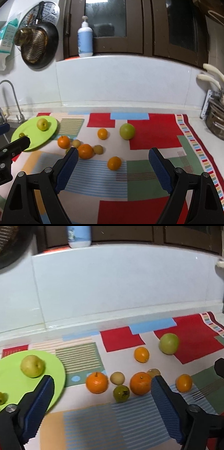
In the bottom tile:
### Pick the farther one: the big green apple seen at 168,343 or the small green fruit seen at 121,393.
It's the big green apple.

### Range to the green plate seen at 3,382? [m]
0.291 metres, roughly.

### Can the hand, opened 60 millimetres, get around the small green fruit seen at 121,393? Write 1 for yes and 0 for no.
1

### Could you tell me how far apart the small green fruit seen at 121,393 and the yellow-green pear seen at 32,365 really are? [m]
~0.183 metres

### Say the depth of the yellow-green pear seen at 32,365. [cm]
The yellow-green pear seen at 32,365 sits about 28.9 centimetres away.

